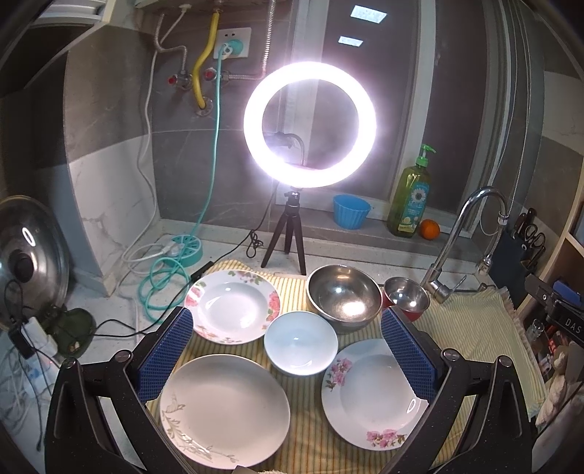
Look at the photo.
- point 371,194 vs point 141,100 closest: point 141,100
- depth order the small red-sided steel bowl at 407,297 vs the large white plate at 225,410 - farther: the small red-sided steel bowl
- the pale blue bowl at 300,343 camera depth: 341 mm
